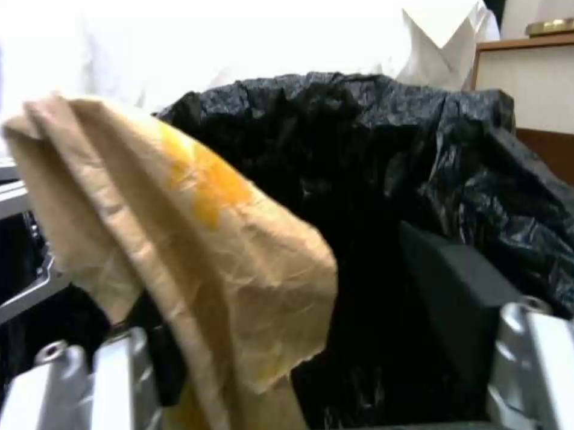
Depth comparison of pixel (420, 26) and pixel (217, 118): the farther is pixel (420, 26).
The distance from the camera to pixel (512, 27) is one hundred one centimetres.
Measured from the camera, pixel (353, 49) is sixty-three centimetres away.
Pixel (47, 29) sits thirty-six centimetres from the camera.
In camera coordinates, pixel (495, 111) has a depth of eleven centimetres.
